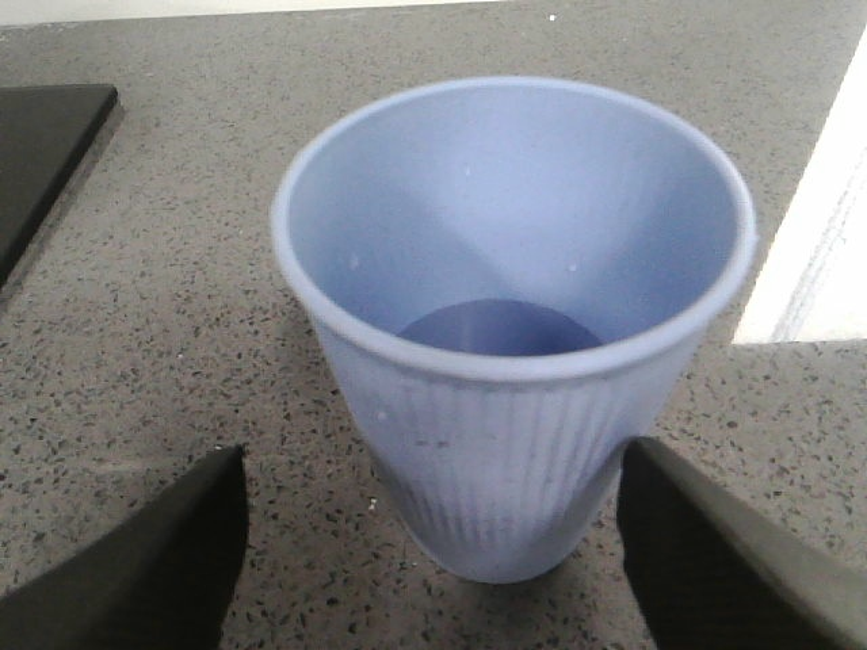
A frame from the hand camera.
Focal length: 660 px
Tell me the sideways offset of the pale blue ribbed cup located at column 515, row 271 relative to the end effector.
=> 20 millimeters right, roughly.
What is the remaining forward travel for the fingers to reach the pale blue ribbed cup?
=> 67 millimeters along the approach axis.
For the pale blue ribbed cup, give the up-or-down offset from the gripper's boresight in the wrist image.
=> 20 millimeters up.
